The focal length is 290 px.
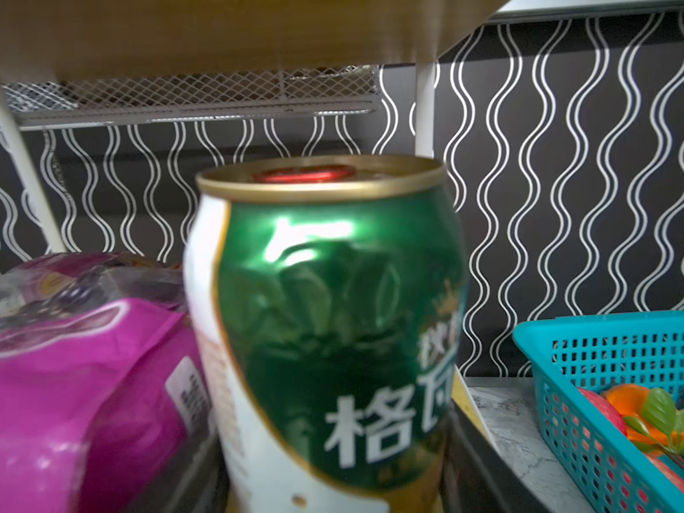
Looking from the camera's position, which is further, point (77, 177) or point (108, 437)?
point (77, 177)

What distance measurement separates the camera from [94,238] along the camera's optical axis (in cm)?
37.2

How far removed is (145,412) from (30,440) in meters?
0.021

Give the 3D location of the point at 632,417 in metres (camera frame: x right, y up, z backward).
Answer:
(0.256, -0.132, -0.265)

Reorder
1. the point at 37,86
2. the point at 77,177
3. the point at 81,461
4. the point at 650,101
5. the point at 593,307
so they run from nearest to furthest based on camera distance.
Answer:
1. the point at 81,461
2. the point at 37,86
3. the point at 650,101
4. the point at 77,177
5. the point at 593,307

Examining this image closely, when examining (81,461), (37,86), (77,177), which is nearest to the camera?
(81,461)

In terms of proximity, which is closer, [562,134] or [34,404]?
[34,404]

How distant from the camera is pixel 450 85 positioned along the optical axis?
305mm

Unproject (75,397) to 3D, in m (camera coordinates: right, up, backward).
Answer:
(-0.064, -0.032, -0.067)

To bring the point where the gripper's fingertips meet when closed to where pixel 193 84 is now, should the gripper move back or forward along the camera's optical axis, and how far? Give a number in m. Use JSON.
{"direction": "forward", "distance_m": 0.083}

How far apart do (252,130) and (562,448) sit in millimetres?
435

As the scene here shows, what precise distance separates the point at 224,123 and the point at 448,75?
25.3 centimetres

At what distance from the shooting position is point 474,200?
0.345 meters

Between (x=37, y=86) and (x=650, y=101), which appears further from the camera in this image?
(x=650, y=101)

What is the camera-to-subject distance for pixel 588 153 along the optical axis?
1.060 feet

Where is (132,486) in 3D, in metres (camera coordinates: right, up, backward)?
(-0.053, -0.054, -0.072)

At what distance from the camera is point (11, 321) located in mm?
106

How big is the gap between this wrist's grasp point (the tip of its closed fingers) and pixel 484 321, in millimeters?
359

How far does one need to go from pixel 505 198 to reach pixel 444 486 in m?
0.335

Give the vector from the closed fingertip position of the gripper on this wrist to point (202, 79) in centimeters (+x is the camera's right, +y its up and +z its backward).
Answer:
(-8.5, 15.4, -8.2)

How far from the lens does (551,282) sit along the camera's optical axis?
1.226ft

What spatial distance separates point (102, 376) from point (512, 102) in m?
0.386

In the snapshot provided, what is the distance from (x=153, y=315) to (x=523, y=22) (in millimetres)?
389

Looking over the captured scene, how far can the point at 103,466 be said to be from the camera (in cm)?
6.5

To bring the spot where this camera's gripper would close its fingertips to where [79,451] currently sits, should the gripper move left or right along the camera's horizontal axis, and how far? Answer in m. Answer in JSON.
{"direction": "left", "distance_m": 0.051}

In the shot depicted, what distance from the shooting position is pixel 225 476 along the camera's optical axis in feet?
0.245

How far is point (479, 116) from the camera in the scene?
12.36 inches
